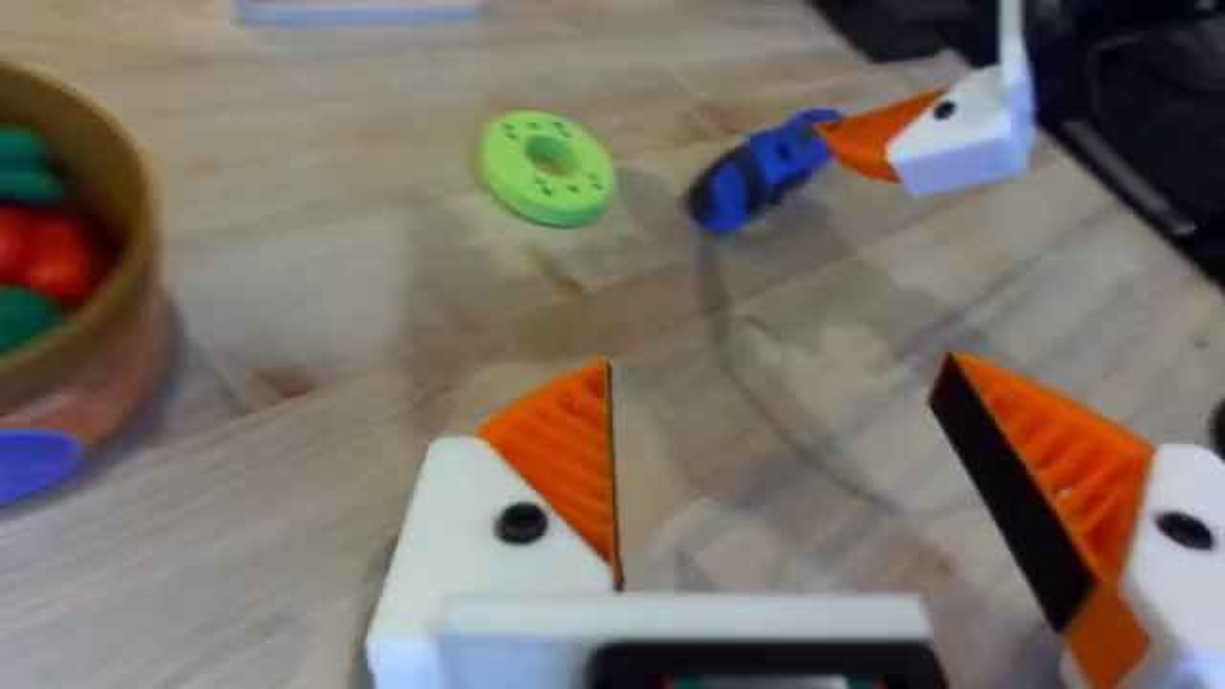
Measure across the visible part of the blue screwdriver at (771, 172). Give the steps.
Actual size ≈ 5.0 cm
Opposite edges: (747, 137), (786, 192)
Size in pixels = √((786 - 747)² + (192 - 137)²) = 67 px
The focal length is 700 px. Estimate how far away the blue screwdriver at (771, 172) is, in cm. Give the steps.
Depth = focal length × actual size / size in pixels = 700 × 5.0 / 67 = 52.2 cm
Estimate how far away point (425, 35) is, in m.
0.50
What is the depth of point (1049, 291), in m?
0.64
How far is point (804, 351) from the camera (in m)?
0.47
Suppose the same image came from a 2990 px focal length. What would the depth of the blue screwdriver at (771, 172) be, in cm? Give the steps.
Depth = focal length × actual size / size in pixels = 2990 × 5.0 / 67 = 223.1 cm
